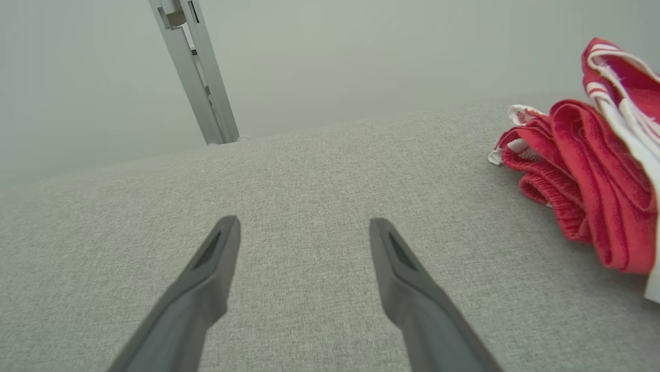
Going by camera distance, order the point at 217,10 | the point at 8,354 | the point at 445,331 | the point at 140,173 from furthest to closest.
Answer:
the point at 217,10 > the point at 140,173 > the point at 8,354 > the point at 445,331

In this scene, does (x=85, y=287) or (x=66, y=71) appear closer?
(x=85, y=287)

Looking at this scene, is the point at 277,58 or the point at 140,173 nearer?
the point at 140,173

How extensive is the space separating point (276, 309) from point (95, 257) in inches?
6.43

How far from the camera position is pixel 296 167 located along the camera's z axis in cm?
31.4

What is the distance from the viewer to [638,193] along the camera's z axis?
0.175 meters

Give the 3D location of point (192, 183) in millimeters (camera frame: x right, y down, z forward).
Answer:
(-136, -2, 313)

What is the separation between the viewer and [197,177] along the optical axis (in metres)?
0.325

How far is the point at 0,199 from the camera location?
0.352 meters

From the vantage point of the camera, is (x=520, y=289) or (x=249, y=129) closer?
(x=520, y=289)

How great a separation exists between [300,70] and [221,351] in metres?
0.564

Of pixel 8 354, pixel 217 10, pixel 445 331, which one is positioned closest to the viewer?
pixel 445 331

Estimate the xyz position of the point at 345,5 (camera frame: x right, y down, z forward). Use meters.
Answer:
(0.026, -0.316, 0.590)

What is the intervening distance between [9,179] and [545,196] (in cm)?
98.6

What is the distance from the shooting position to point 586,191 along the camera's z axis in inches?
7.38

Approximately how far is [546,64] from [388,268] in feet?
2.553

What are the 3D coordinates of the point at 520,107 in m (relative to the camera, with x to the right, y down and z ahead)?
(0.141, -0.058, 0.260)

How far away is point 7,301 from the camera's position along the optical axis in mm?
211

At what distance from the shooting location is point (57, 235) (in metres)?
0.267

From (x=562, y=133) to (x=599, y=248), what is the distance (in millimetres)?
71

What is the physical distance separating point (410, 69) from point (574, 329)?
0.578 meters

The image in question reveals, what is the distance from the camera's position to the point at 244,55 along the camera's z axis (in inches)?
24.06

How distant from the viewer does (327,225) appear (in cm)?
24.3
